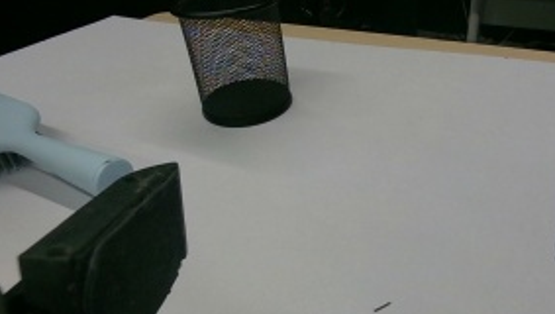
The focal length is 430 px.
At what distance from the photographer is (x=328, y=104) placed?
15.05 inches

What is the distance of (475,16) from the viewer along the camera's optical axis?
5.072 ft

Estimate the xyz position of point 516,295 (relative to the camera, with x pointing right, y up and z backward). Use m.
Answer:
(0.118, -0.069, -0.198)

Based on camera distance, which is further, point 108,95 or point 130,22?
point 130,22

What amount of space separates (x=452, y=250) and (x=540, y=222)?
0.058 metres

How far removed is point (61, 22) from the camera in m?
1.265

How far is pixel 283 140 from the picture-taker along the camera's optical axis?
0.346m

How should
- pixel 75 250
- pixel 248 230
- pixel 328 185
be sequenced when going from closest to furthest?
pixel 75 250 < pixel 248 230 < pixel 328 185

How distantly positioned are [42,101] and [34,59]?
0.476 ft

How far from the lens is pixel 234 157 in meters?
0.335

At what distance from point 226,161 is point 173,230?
243mm

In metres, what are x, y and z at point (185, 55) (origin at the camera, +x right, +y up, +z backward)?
(-0.108, 0.121, -0.528)

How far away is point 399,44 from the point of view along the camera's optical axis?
534 millimetres

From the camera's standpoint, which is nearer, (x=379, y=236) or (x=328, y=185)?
(x=379, y=236)

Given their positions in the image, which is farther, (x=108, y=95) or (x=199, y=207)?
(x=108, y=95)

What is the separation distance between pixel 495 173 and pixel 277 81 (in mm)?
190

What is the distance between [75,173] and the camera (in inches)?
12.05

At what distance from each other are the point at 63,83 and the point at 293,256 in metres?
0.382

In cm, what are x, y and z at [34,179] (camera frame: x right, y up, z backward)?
(-18.2, -1.7, -34.8)

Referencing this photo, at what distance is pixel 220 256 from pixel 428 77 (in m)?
0.269

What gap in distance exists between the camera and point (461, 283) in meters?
0.209

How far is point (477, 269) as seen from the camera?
0.214 m

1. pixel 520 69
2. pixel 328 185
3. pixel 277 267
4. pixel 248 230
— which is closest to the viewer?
pixel 277 267
